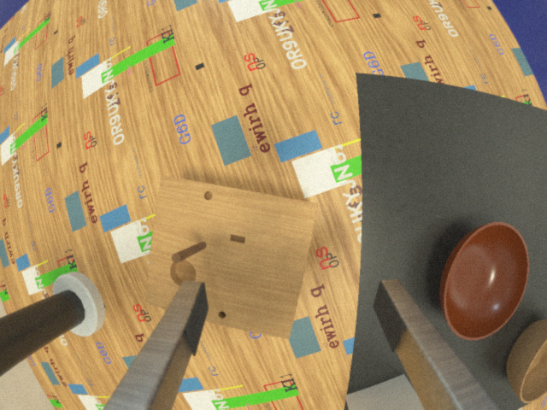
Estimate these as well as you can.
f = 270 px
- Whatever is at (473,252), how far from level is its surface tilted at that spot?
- 4 deg
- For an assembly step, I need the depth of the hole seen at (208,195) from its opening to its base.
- 7 mm
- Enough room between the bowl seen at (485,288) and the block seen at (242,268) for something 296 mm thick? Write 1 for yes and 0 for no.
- 0
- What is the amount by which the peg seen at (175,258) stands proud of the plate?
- 54 mm
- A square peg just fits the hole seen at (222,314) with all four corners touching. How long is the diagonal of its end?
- 6 mm
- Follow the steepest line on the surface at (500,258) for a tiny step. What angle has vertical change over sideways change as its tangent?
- 43 deg
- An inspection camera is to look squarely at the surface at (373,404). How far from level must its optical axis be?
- 0 deg
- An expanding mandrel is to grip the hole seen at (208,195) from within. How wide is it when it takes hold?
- 7 mm
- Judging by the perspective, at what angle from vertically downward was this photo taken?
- 3 deg
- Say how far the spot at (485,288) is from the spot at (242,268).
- 301 mm
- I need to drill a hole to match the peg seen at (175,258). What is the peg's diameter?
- 6 mm
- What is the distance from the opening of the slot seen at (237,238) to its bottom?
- 7 mm
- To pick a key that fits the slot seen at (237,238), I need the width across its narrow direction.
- 5 mm
